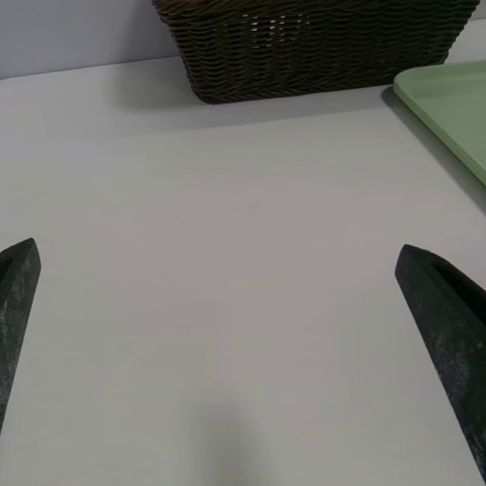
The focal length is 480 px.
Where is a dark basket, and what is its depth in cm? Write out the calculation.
Location: (264, 47)
Endpoints: (179, 51), (448, 51)
Size in pixels = 448 − 179 = 269 px
Real size ≈ 24.2 cm
Depth = focal length × real size ÷ size in pixels = 480 × 24.2 ÷ 269 = 43.2 cm
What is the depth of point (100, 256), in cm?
30.2
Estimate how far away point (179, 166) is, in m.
0.38
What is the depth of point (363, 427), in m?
0.20
